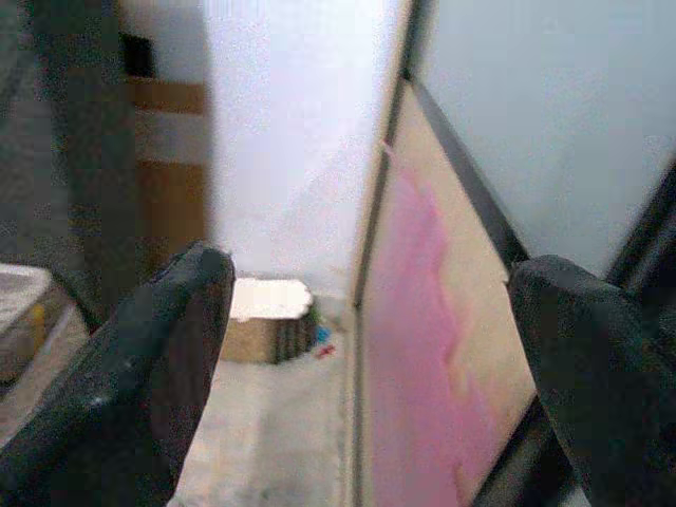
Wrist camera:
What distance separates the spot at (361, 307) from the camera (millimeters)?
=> It's 1070 mm away.
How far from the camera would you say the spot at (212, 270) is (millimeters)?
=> It's roughly 85 mm from the lens.
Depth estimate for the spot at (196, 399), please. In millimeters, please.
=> The spot at (196, 399) sits about 77 mm away.
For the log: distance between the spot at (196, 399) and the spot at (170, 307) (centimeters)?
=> Straight line: 2.0 cm.
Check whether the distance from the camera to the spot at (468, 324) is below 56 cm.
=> Yes
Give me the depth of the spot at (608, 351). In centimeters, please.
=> Approximately 6.6 cm.
